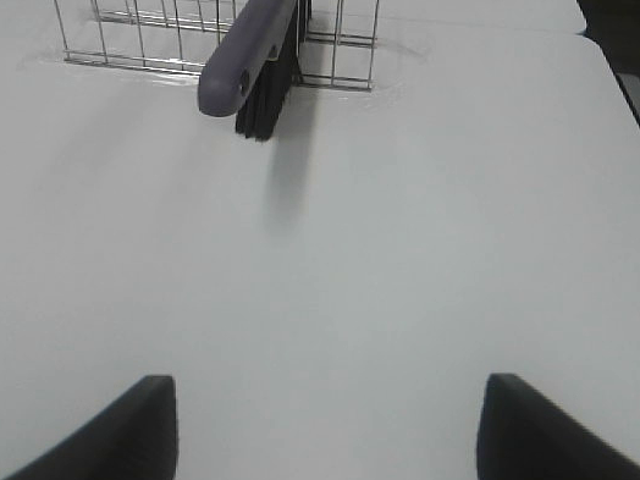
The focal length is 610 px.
Calculate the gripper-frame translation, excluding approach, that aligns the gripper with the brush handle at column 250, row 43.
A: 45 millimetres to the left / 62 millimetres up
B: 45 millimetres to the left / 62 millimetres down
C: 45 millimetres to the right / 62 millimetres down
D: 45 millimetres to the right / 62 millimetres up
A: 45 millimetres to the left / 62 millimetres up
Teleop check — nudging the hand 200 millimetres forward, would it still be short of the brush handle at column 250, row 43?
A: No
B: Yes
B: Yes
